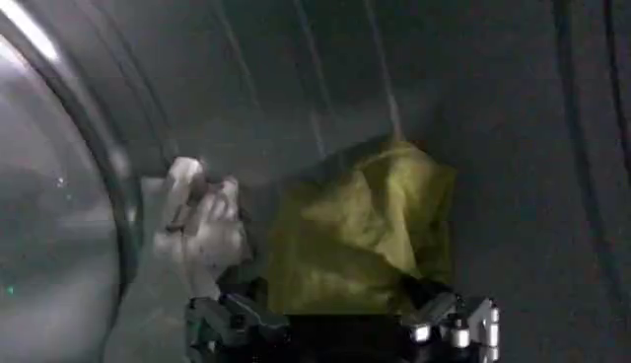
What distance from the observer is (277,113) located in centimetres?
23.4

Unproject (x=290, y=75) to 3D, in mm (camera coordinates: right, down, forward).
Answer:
(-17, -74, 217)

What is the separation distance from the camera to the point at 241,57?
0.223m

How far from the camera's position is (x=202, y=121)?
25.8cm

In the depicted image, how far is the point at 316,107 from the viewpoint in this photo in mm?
221

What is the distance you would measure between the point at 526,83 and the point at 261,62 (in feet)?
0.517

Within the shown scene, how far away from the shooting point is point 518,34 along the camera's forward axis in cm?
15.6

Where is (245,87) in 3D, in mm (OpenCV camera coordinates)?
(-51, -71, 233)

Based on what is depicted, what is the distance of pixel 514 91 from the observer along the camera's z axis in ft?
0.554

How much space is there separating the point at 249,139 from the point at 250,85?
0.134ft

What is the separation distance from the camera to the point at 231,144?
0.843 feet

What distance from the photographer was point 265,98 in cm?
23.1

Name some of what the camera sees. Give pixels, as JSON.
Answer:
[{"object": "clothes", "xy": [365, 232]}]
